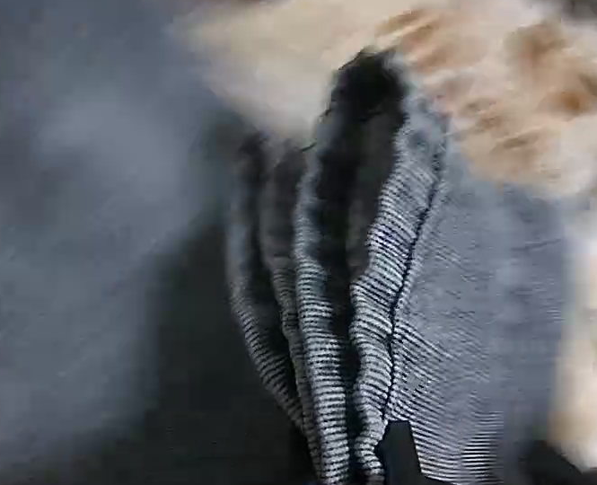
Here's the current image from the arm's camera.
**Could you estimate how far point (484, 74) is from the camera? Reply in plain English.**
Depth: 36.4 centimetres.

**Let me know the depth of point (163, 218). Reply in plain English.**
Looks like 16.3 centimetres.

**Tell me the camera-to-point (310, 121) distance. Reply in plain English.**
That's 24.2 centimetres.

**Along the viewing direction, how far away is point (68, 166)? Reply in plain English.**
14.7 centimetres from the camera.

